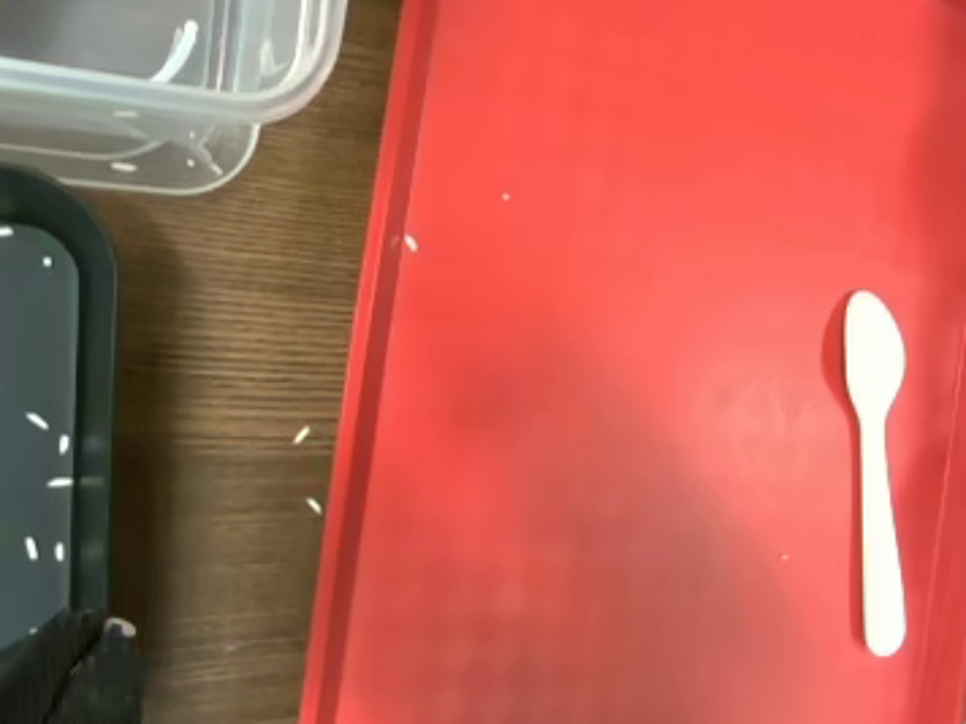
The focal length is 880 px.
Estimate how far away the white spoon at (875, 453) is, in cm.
38.3
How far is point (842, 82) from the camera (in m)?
0.367
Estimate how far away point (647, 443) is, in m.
0.329
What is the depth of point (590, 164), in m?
0.315
